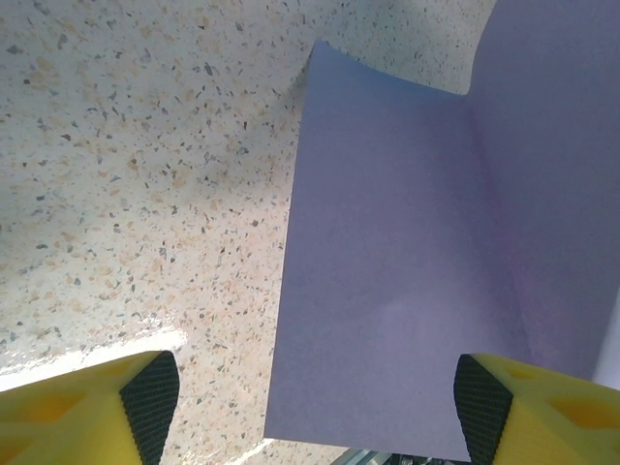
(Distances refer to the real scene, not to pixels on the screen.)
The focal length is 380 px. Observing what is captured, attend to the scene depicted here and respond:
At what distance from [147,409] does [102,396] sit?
0.047 ft

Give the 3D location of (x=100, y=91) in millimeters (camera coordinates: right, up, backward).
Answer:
(-72, 48, -129)

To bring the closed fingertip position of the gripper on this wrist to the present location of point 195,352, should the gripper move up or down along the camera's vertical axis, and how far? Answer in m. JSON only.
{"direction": "down", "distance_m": 0.022}

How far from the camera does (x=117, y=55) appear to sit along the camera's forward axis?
13.1 cm

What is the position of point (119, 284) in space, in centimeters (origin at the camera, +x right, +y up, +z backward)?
(-7.3, -2.0, -14.4)

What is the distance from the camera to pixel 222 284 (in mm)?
183

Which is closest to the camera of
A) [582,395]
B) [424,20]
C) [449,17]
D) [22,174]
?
[582,395]

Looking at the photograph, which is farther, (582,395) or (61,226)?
(61,226)

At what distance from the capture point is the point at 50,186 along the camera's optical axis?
0.122 m

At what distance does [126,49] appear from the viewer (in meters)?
0.133

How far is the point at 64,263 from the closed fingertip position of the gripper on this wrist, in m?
0.096

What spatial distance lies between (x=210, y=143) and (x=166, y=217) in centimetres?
3.8

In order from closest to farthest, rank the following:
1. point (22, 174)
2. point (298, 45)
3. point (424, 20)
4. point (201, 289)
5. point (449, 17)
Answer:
1. point (22, 174)
2. point (201, 289)
3. point (298, 45)
4. point (424, 20)
5. point (449, 17)

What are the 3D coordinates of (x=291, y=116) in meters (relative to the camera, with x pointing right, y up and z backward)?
(-0.010, 0.061, -0.201)

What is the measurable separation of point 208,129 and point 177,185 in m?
0.028

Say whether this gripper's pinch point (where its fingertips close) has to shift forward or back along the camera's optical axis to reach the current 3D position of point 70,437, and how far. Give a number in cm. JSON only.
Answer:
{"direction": "back", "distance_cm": 3.7}

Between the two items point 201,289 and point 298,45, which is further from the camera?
point 298,45

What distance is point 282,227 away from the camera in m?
0.209

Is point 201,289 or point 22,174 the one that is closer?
point 22,174

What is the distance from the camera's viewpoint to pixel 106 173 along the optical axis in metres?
0.134

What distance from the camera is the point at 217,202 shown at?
0.569 feet

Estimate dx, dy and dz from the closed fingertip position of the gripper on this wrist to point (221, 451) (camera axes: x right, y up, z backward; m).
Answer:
(-0.049, -0.083, -0.107)

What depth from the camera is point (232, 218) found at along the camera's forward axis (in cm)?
18.2

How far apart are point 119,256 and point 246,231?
0.063 metres

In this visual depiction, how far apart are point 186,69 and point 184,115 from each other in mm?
18

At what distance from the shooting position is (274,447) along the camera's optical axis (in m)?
0.234

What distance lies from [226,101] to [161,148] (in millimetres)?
38
